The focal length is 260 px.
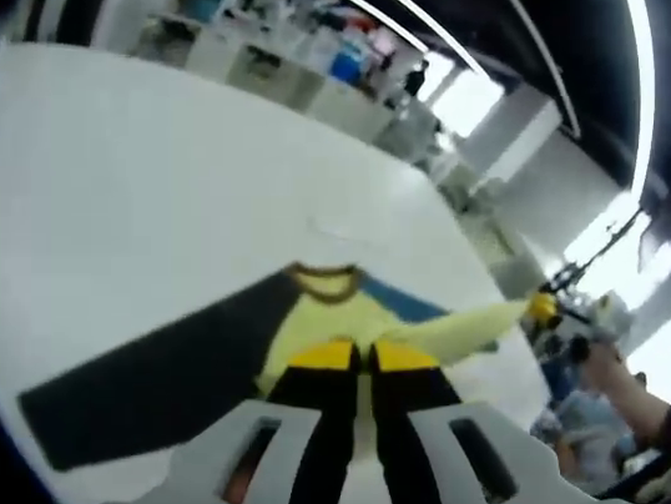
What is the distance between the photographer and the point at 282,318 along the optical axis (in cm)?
35.4

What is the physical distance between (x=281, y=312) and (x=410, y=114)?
7.920 feet

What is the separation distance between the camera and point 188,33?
2490mm

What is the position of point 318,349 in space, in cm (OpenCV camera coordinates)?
(-0.8, 4.2, 11.0)

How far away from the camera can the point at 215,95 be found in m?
0.65

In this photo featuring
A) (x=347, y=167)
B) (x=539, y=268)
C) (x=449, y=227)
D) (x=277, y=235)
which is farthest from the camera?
(x=539, y=268)

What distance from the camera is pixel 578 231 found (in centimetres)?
306.6

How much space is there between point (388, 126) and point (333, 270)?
2.43 metres

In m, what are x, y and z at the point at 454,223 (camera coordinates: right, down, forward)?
(0.496, -0.112, 1.028)

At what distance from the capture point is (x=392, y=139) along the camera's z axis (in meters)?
2.41

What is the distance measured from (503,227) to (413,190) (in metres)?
4.34

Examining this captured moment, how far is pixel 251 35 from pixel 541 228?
5035mm

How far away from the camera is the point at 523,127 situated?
3142 millimetres

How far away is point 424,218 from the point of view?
0.88m

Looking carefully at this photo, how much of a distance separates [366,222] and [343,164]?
26.0cm

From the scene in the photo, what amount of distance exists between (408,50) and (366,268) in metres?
6.50

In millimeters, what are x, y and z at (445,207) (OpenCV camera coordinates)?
(490, -193, 1101)

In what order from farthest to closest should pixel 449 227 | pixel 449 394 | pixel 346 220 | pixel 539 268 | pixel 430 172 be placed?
pixel 430 172 → pixel 539 268 → pixel 449 227 → pixel 346 220 → pixel 449 394

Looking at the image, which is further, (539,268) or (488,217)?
(488,217)

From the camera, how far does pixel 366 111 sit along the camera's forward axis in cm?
220.0

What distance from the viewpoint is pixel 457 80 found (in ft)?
15.11

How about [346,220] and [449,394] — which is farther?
[346,220]

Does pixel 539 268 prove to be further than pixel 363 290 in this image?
Yes
